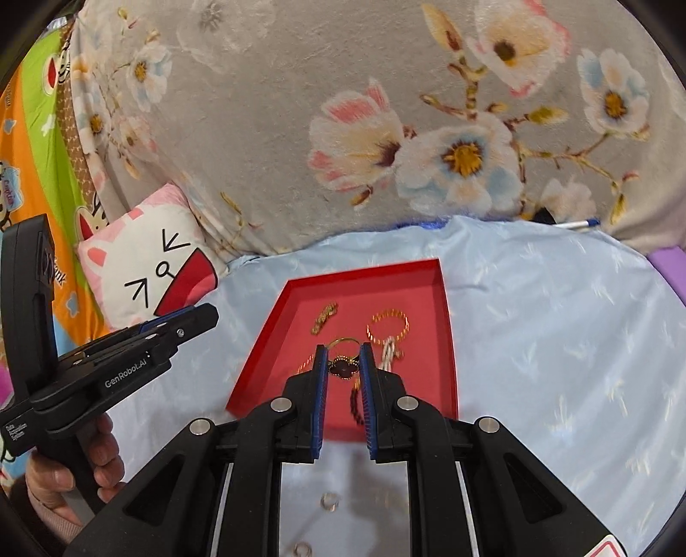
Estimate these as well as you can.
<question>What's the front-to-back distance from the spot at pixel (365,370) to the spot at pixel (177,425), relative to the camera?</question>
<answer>By about 7.9 inches.</answer>
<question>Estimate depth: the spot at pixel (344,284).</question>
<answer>It's 16.3 inches away.</answer>
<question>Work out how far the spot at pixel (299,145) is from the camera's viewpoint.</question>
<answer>That's 16.0 inches.</answer>
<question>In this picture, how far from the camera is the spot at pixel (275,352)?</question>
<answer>Around 14.4 inches.</answer>
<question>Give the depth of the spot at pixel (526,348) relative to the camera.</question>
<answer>Roughly 9.9 inches from the viewpoint.</answer>
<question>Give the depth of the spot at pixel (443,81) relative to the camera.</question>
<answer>Approximately 10.5 inches.</answer>
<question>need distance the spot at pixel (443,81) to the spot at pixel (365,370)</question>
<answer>Best guess: 15.0 inches.</answer>
